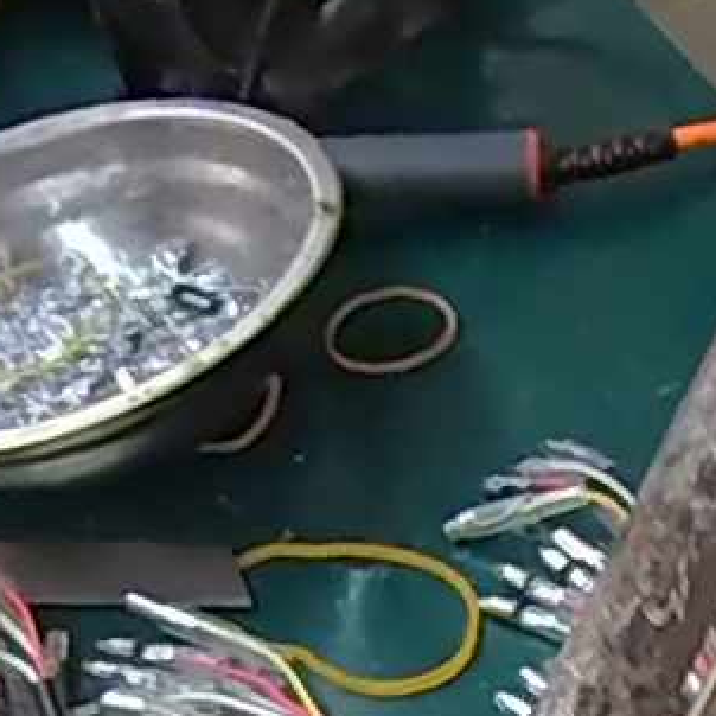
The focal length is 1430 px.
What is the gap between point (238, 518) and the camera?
0.317m

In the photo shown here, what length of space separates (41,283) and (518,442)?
0.140 meters

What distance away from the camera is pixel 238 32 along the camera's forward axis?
434 millimetres

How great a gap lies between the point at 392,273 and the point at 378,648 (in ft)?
0.418

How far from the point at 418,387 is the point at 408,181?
0.065 metres

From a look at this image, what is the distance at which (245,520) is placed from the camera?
316mm

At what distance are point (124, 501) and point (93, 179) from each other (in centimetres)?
10.4

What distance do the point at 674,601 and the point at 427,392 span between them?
199 mm

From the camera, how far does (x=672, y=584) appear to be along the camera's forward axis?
0.466ft

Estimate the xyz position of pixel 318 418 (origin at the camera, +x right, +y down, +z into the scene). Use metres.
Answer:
(-0.009, 0.014, 0.334)

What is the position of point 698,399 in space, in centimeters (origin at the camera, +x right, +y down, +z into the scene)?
(3.6, 0.4, 15.0)

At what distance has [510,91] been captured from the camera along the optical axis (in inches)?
19.92

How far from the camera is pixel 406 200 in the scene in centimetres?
38.2

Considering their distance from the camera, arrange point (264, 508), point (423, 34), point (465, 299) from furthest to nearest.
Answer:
1. point (423, 34)
2. point (465, 299)
3. point (264, 508)

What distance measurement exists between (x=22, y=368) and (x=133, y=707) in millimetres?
127

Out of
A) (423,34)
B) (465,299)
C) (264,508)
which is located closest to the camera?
(264,508)

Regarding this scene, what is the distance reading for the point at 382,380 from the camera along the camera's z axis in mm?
345

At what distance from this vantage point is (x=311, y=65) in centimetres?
46.7

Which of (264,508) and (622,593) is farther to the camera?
(264,508)

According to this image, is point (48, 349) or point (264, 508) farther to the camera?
point (48, 349)

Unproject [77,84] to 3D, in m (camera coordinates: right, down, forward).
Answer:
(-0.083, -0.081, 0.460)

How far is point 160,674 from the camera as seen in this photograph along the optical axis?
271 mm

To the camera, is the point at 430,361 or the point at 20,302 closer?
the point at 430,361
